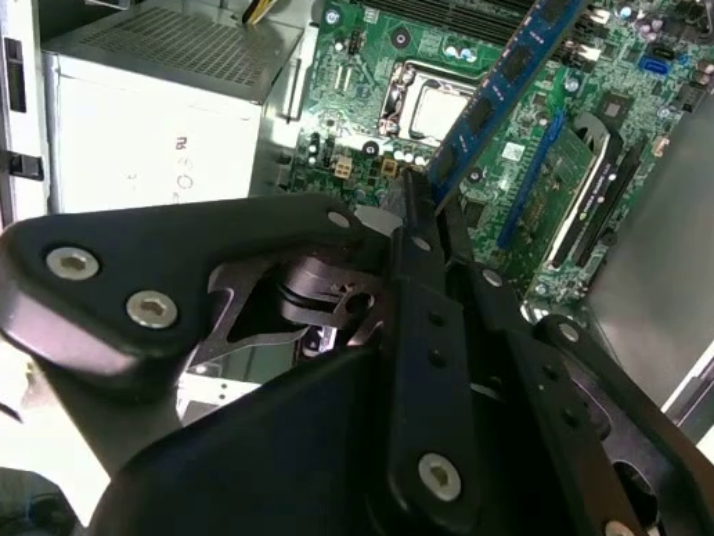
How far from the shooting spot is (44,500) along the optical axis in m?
2.008

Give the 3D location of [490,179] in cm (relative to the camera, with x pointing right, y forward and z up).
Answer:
(9.4, 37.8, 6.2)

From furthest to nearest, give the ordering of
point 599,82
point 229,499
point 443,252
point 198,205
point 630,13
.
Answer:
point 599,82, point 630,13, point 443,252, point 198,205, point 229,499

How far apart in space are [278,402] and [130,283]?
2.6 centimetres

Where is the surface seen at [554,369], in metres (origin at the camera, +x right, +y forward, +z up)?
(0.034, 0.093, -0.017)

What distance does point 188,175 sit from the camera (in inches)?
9.01

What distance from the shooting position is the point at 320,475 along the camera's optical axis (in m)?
0.067

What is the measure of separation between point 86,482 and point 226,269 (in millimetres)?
37

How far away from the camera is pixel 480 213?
1.292 feet

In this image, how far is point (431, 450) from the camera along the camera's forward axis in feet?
0.225

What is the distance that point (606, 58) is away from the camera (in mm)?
327

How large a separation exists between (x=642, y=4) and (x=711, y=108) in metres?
0.078

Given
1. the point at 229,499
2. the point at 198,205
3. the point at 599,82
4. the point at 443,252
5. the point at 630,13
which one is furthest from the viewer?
the point at 599,82

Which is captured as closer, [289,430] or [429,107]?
[289,430]

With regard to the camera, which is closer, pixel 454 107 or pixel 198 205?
pixel 198 205

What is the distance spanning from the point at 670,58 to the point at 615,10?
0.154 feet

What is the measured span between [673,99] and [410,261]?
31.5cm

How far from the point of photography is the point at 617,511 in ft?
0.227

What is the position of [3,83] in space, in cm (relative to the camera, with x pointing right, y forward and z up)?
(-12.8, 20.0, 6.7)

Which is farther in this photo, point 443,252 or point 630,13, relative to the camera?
point 630,13

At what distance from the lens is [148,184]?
0.232 m

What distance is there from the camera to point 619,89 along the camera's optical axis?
338mm

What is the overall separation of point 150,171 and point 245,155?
0.134 ft
